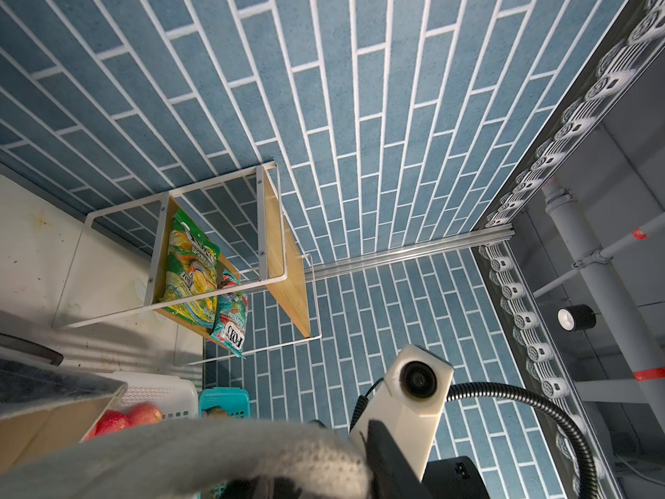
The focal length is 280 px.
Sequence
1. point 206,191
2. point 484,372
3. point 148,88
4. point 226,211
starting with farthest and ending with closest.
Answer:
1. point 484,372
2. point 226,211
3. point 206,191
4. point 148,88

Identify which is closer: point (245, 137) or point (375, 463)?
point (375, 463)

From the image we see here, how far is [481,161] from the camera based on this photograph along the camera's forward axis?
598 mm

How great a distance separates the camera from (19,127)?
36.0cm

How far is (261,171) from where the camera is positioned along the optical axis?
0.471 m

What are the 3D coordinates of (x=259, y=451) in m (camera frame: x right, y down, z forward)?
(-0.021, 0.055, 0.076)

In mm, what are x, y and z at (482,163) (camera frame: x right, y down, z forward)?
(308, -161, 606)

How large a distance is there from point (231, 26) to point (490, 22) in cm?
30.6

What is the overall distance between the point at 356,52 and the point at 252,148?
0.198 metres

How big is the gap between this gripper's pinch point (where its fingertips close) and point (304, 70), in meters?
0.393

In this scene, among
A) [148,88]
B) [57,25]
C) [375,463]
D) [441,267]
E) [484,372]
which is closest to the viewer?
[375,463]

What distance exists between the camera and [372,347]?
790 millimetres

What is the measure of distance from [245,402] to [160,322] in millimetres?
307

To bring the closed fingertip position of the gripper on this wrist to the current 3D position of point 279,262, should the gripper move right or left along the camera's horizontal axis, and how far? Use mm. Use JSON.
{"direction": "left", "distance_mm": 76}

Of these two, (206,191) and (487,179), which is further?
(487,179)

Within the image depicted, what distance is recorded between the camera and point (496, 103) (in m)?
0.477

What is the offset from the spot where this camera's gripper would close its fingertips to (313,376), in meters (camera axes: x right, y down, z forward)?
(-0.051, 0.282, 0.680)

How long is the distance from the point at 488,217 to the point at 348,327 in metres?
0.498

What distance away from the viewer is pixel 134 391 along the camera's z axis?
0.407 meters

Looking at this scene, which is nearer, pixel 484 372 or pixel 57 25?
pixel 57 25

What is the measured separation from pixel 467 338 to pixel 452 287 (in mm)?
142

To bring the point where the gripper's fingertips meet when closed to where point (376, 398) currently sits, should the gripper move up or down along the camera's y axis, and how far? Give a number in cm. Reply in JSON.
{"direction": "down", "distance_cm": 2.5}

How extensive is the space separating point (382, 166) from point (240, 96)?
0.278m

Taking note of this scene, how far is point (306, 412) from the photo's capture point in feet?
2.398

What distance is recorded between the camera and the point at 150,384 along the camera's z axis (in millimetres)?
419

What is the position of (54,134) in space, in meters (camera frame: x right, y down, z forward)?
(-0.379, -0.146, 0.377)

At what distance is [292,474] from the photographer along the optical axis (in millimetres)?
77
